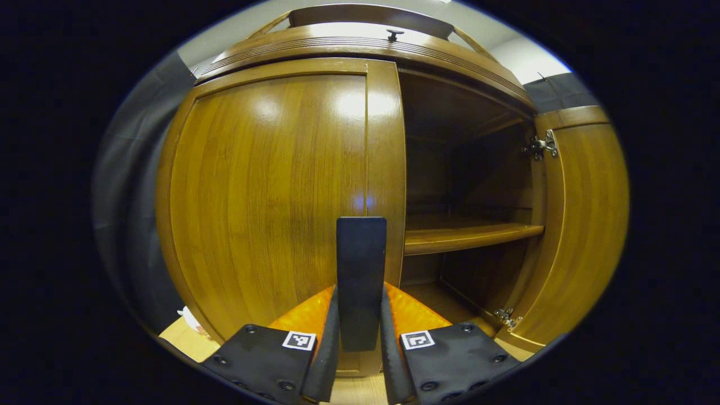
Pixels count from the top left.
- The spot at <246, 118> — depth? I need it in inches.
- 5 in.
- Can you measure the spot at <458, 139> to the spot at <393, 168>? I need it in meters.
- 0.39 m.
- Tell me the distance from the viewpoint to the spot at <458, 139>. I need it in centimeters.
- 40 cm.
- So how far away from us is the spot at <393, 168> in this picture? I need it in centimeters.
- 14 cm.
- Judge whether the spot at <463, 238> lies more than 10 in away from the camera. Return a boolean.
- False
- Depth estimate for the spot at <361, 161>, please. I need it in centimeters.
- 14 cm.
